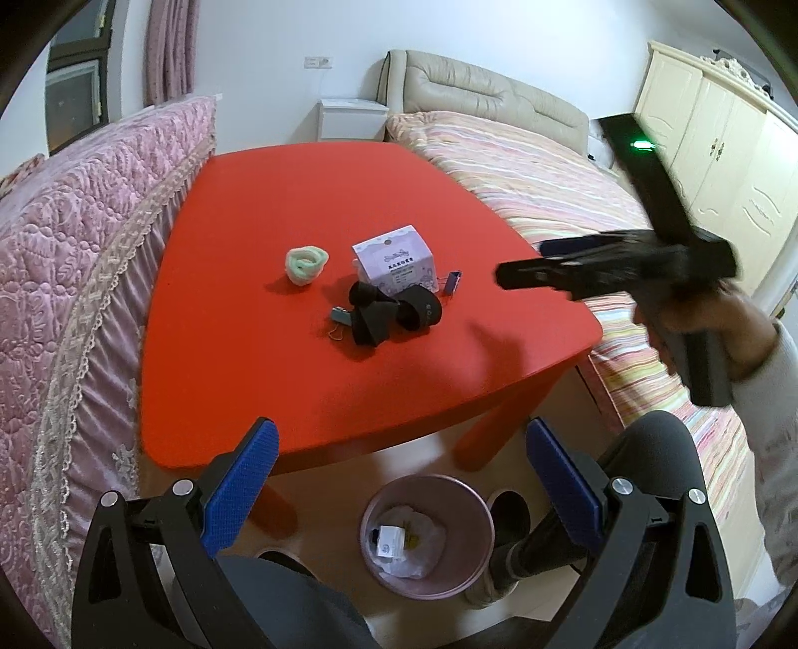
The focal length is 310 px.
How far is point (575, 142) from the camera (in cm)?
171.4
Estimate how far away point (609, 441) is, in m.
0.432
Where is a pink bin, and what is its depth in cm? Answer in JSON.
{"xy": [427, 537], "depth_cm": 53.8}
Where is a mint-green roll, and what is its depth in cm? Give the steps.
Location: (305, 262)
Opposite edges: (288, 278), (319, 247)
Span in pixels = √((319 − 288)² + (278 − 247)²) = 44 px
Real span ≈ 4.2 cm
Depth = focal length × real span / span in pixels = 310 × 4.2 / 44 = 29.6 cm
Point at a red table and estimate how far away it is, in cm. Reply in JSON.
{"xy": [299, 210], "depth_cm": 40.2}
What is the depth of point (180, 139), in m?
0.334
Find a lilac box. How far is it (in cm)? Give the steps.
Location: (393, 264)
Opposite edges: (358, 272), (433, 256)
Span in pixels = √((433 − 358)² + (272 − 256)²) = 77 px
Real span ≈ 7.1 cm
Depth = focal length × real span / span in pixels = 310 × 7.1 / 77 = 28.6 cm
